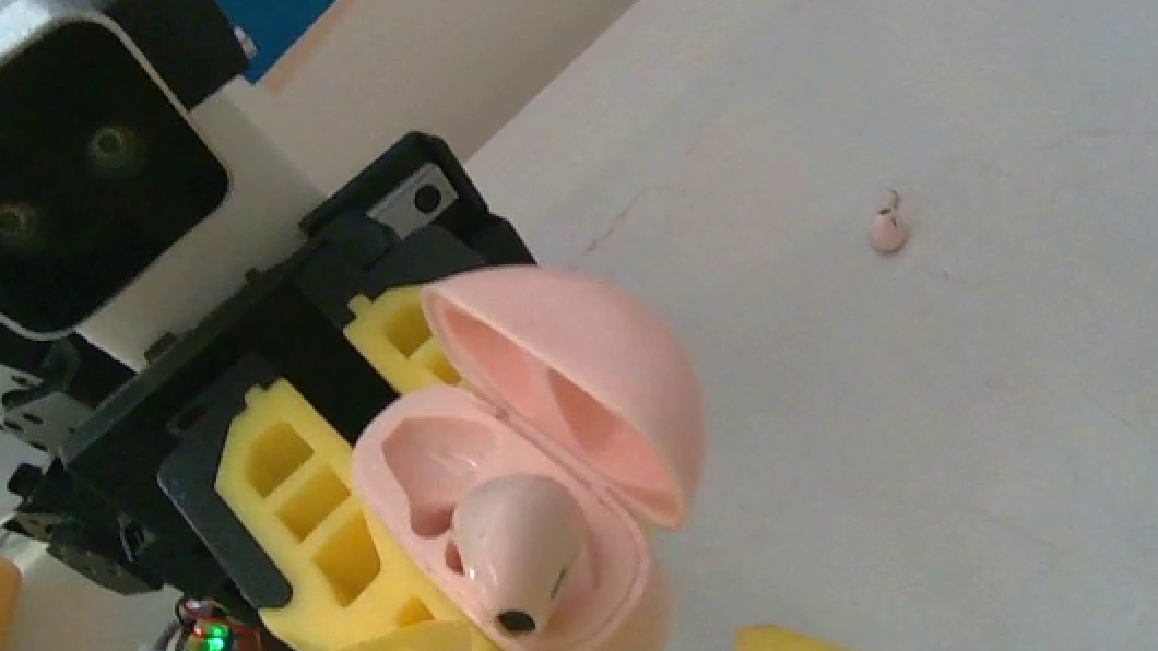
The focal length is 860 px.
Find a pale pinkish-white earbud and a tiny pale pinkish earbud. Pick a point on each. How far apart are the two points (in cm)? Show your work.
Pale pinkish-white earbud: pixel (518, 525), depth: about 9.5 cm
Tiny pale pinkish earbud: pixel (888, 230), depth: about 33.6 cm
Offset in the image plane: about 14.2 cm
Depth offset = 33.6 - 9.5 = 24.1 cm
Distance = sqrt(offset in the image plane^2 + depth offset^2) = sqrt(14.2^2 + 24.1^2) = 28.0 cm
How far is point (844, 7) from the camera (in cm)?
44.9
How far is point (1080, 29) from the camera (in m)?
0.342
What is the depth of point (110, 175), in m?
0.128
